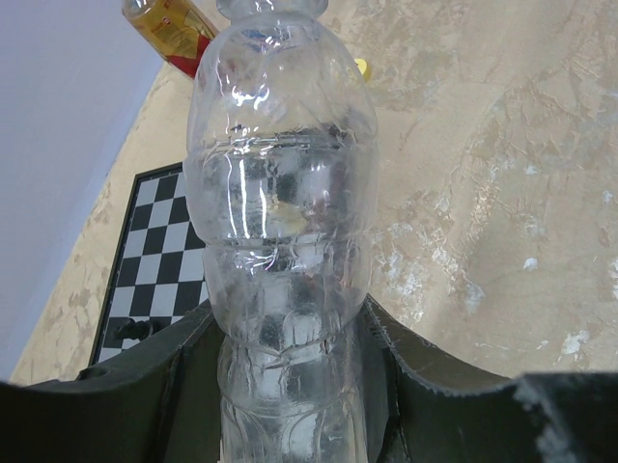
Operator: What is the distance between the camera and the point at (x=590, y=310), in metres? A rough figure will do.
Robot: 0.25
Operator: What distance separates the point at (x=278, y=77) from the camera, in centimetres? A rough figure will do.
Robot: 9
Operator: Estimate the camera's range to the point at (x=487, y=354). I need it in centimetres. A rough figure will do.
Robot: 27
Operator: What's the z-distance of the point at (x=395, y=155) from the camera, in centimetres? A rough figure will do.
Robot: 36
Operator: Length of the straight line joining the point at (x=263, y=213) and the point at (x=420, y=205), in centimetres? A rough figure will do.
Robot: 27
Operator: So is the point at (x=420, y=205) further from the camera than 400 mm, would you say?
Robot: No.
